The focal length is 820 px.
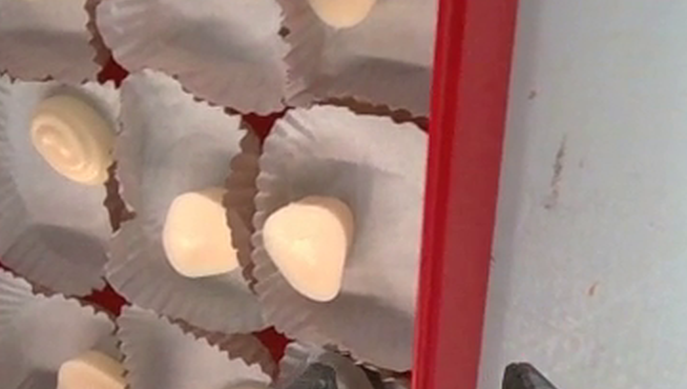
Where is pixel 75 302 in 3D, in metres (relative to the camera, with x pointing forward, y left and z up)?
(0.327, 0.103, -0.043)

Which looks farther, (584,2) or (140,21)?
(140,21)

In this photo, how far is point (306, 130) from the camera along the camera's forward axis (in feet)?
0.87

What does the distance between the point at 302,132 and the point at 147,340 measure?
0.11 m

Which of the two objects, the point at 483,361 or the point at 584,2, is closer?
the point at 584,2

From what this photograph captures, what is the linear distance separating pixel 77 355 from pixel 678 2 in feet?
0.84

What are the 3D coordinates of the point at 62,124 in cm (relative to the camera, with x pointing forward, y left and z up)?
(30.9, 10.0, 2.4)

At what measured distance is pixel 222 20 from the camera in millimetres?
269

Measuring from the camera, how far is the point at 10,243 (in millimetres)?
335

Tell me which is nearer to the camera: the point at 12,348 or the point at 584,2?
the point at 584,2

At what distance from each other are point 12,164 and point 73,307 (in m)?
0.06

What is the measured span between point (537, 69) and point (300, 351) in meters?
0.13

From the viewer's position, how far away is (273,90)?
267mm

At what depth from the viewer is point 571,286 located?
26.1 cm

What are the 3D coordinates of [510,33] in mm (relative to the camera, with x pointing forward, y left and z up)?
(242, -49, 47)

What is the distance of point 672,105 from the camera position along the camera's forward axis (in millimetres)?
236

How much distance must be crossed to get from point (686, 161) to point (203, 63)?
0.15m

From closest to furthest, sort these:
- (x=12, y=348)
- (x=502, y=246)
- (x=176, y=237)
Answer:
1. (x=502, y=246)
2. (x=176, y=237)
3. (x=12, y=348)

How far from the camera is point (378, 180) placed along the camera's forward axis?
262 mm

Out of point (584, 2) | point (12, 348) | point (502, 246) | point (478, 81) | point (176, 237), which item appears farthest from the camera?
point (12, 348)

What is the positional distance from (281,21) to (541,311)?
0.12 meters

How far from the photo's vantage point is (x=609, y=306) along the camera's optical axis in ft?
0.84

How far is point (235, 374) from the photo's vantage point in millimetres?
318
